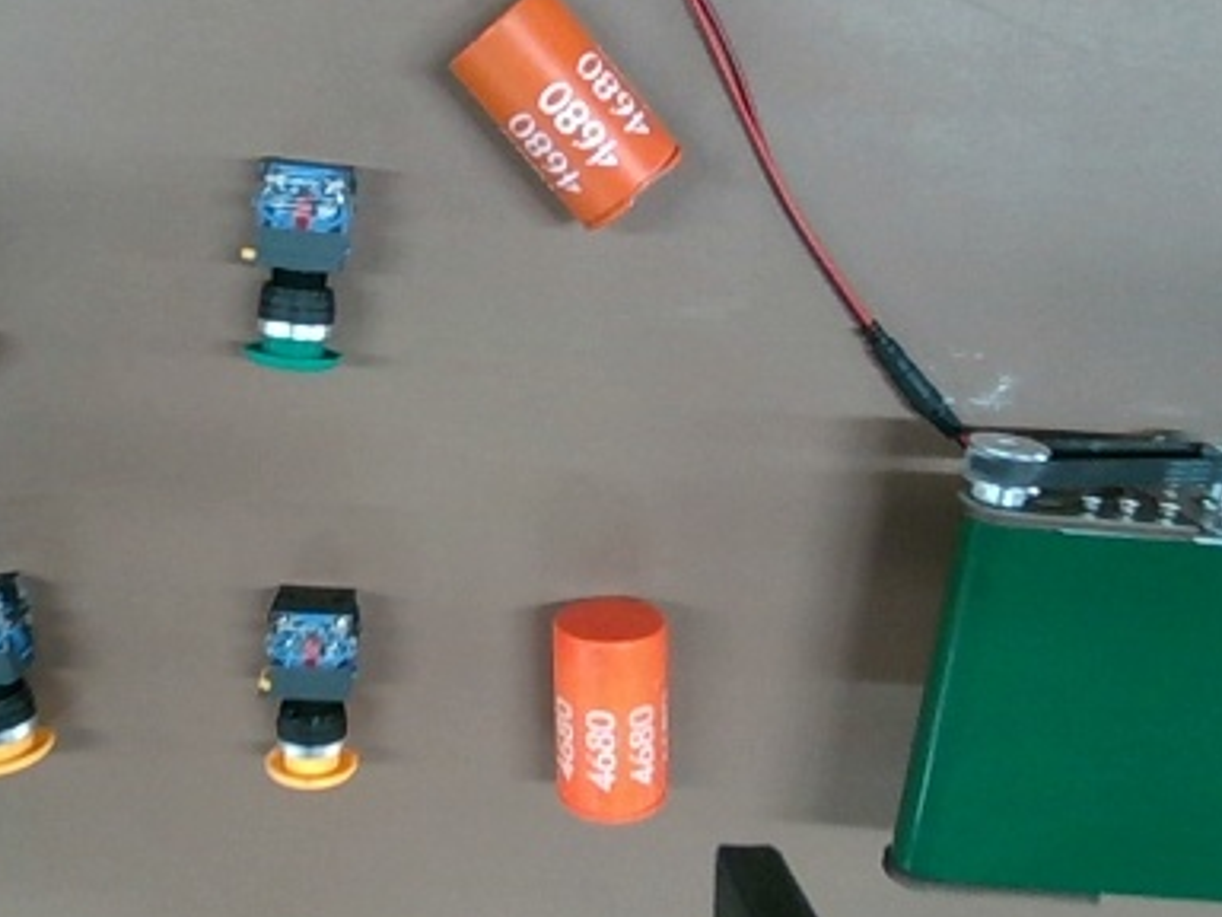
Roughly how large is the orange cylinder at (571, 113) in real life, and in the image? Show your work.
True size ≈ 7.6 cm
Opposite edges: (496, 22), (636, 191)
Size in the image = √((636 - 496)² + (191 - 22)²) = 219 px
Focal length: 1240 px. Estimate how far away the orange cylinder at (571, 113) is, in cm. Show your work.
Distance = focal length × true size / size in the image = 1240 × 7.6 / 219 = 43.0 cm
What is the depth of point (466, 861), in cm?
55.8
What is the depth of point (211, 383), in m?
0.498
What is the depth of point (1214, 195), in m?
0.475
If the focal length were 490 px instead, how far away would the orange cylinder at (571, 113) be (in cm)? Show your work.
Distance = focal length × true size / size in the image = 490 × 7.6 / 219 = 17.0 cm
